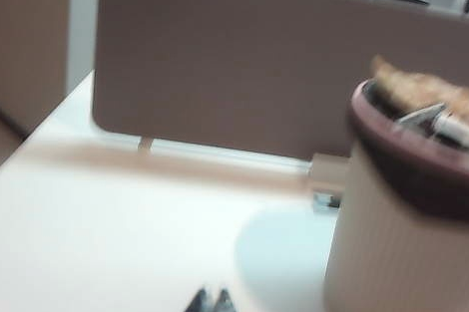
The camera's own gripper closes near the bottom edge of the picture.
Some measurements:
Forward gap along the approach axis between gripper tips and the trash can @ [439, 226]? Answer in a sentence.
Ignoring sideways offset, the trash can @ [439, 226] is ahead of the fingertips along the approach axis by 26.5 centimetres.

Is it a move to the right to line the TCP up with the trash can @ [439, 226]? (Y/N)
Y

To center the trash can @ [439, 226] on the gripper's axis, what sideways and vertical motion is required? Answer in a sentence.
To center the trash can @ [439, 226] on the tool axis, the gripper moves 17.7 centimetres right and 21.1 centimetres down.

